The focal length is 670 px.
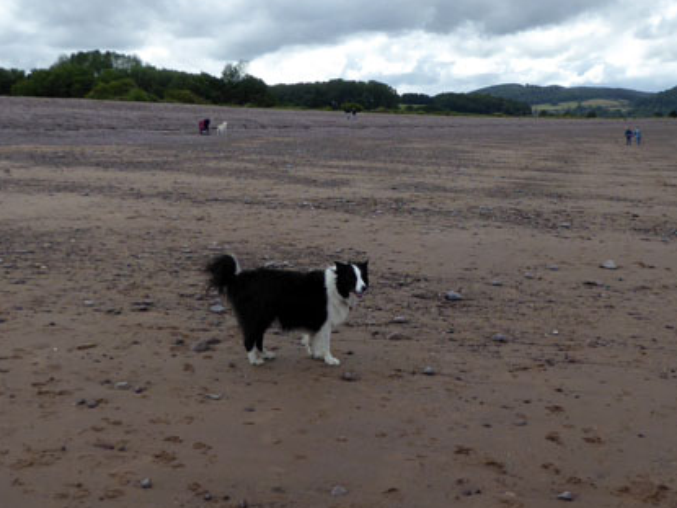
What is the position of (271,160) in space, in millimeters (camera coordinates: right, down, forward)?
(-2392, -3444, 24600)

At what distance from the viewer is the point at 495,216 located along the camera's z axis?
43.6 ft

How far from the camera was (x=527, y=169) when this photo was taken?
24560mm

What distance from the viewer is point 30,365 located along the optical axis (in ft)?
19.9

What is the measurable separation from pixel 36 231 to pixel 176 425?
24.0 feet

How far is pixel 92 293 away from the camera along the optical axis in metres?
8.06

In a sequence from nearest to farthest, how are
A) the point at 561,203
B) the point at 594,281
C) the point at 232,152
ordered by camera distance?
the point at 594,281 → the point at 561,203 → the point at 232,152

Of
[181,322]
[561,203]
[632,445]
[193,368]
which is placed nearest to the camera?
[632,445]

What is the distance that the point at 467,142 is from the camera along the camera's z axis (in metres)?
43.2

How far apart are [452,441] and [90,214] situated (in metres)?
9.81

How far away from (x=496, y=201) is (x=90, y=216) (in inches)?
341

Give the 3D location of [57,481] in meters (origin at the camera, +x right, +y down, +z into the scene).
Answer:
(-1.65, 1.34, 4.35)

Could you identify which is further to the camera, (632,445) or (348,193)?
(348,193)

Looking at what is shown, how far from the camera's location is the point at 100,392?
5558mm

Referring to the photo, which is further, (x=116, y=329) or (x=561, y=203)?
(x=561, y=203)

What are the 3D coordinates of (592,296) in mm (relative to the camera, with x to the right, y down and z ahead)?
(3138, 524, 7979)

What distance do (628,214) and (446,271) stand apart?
6671 mm

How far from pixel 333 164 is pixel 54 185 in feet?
33.0

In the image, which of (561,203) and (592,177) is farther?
(592,177)

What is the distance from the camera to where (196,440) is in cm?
486

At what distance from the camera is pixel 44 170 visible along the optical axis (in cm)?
1913

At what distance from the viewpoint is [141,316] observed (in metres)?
7.33

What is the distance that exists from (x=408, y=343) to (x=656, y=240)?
663 cm
